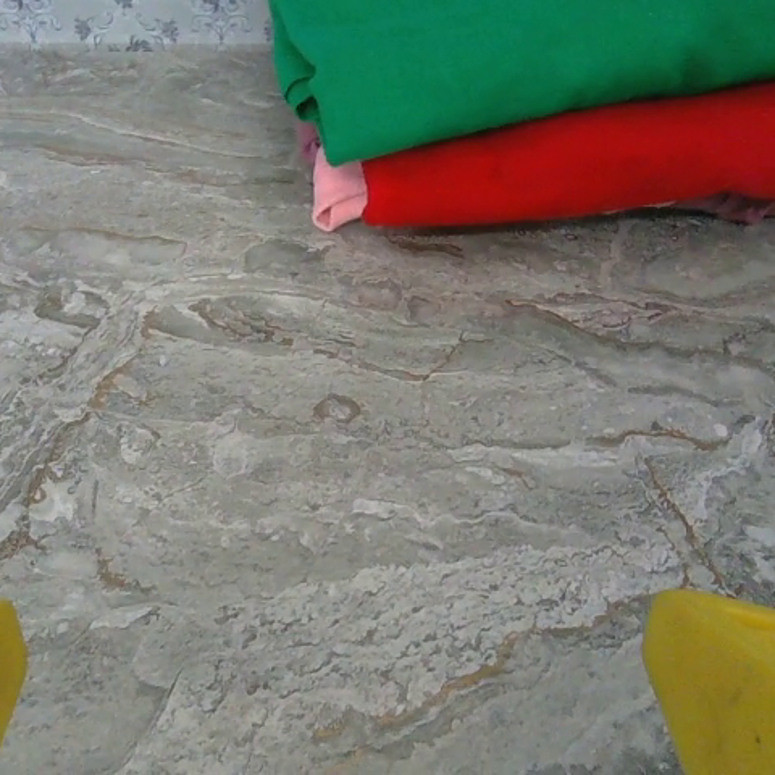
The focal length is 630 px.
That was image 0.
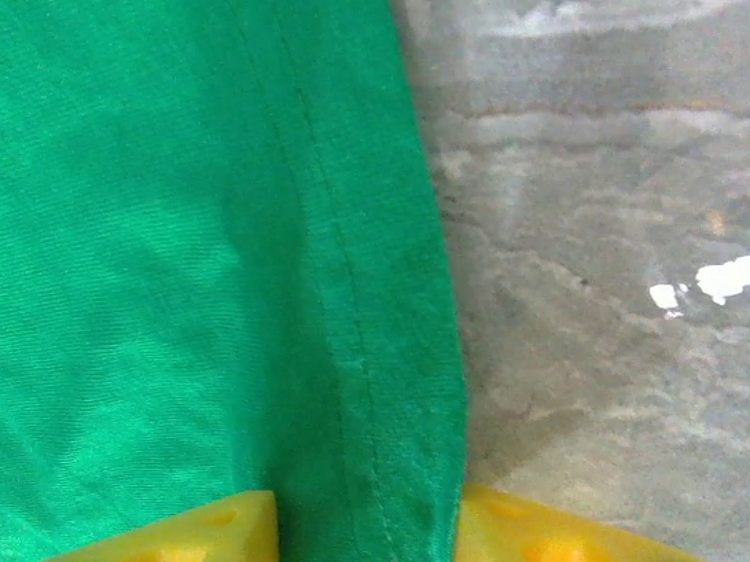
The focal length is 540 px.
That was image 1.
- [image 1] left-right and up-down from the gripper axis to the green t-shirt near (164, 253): left by 3 centimetres, up by 4 centimetres
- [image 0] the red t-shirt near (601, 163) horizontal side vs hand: right
